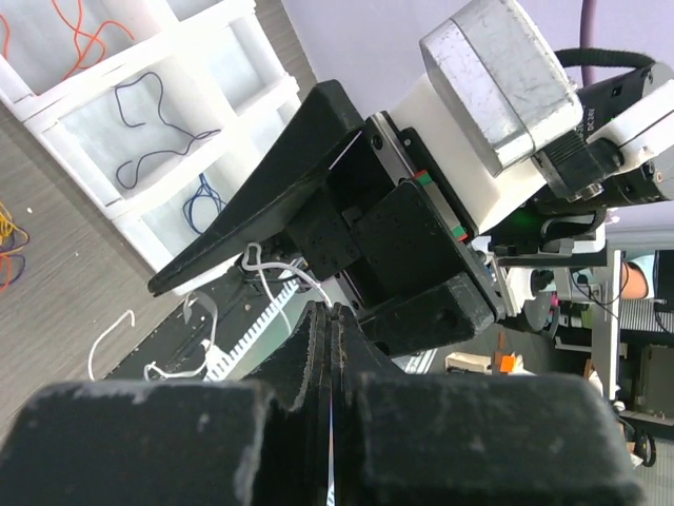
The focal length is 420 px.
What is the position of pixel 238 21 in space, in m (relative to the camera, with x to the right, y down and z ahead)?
(-0.145, -0.340, 0.596)

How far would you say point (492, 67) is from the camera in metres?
0.105

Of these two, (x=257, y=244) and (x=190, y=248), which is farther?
(x=257, y=244)

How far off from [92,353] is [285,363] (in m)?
0.471

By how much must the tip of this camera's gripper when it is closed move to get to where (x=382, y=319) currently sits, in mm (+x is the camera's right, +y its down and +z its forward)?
(21, 7, 11)

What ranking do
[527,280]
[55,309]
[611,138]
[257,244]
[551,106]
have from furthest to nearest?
[527,280], [55,309], [257,244], [611,138], [551,106]

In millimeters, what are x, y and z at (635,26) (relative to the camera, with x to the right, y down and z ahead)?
(388, -298, 534)

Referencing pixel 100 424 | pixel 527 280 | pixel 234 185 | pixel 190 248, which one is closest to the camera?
pixel 100 424

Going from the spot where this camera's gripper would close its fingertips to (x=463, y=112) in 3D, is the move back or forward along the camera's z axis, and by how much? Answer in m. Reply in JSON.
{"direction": "back", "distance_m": 0.032}

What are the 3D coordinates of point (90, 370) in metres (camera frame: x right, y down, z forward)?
(-0.279, 0.129, 0.460)

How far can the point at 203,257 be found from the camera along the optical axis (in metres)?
0.183

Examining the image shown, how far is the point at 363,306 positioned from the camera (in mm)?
215

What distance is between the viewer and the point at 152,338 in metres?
0.516

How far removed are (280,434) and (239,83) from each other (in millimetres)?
655

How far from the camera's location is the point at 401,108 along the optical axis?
0.522ft

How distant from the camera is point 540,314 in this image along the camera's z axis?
5.737ft

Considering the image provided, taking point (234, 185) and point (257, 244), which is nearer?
point (257, 244)

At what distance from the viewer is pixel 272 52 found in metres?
0.620

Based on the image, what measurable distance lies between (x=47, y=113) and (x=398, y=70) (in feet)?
1.796

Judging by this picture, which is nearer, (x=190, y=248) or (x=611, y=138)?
(x=611, y=138)

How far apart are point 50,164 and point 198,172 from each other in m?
0.151

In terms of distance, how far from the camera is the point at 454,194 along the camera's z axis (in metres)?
0.155

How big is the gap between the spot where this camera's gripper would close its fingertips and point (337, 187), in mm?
67

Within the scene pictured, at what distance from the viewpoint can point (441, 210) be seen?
0.495 ft

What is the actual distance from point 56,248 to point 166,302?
14.1cm

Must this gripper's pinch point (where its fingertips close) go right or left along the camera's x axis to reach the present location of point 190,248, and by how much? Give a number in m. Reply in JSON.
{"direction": "left", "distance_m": 0.061}

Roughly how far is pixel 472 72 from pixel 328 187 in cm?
9.6
